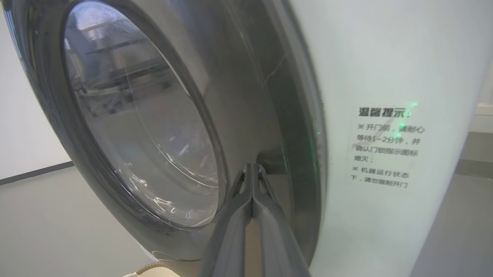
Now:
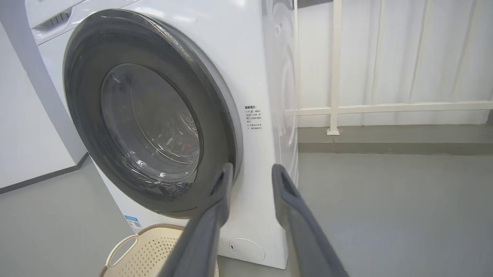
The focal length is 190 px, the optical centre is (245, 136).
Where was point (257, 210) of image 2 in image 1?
out of view
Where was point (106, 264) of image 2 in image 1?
out of view
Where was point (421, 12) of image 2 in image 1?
out of view
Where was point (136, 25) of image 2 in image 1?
out of view
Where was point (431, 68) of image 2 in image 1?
out of view
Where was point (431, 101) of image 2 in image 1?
out of view
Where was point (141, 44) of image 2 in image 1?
out of view
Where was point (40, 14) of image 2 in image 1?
out of view
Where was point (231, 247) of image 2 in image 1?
out of view
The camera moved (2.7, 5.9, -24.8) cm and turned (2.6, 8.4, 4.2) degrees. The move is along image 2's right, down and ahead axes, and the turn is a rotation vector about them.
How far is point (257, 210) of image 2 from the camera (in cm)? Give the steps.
Same point in image 1: out of view, so can't triangulate
Depth by eye ≈ 43.2 cm
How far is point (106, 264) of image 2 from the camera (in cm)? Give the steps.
Same point in image 1: out of view, so can't triangulate
Depth by eye ≈ 46.5 cm
